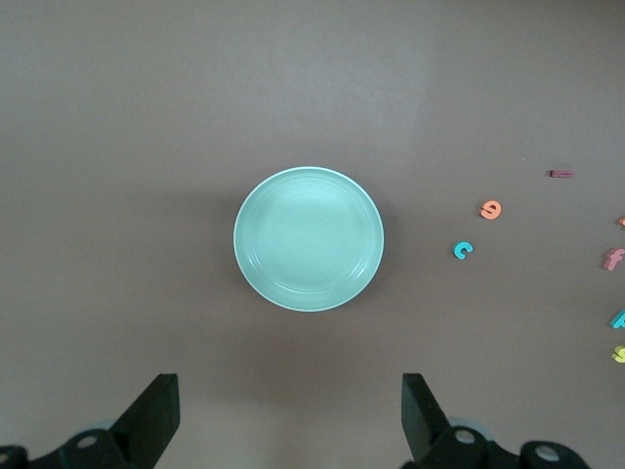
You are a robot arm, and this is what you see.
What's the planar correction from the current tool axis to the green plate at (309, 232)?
Right: 0.1 cm / up: 4.0 cm.
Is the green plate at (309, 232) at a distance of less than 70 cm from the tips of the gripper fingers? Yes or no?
Yes.
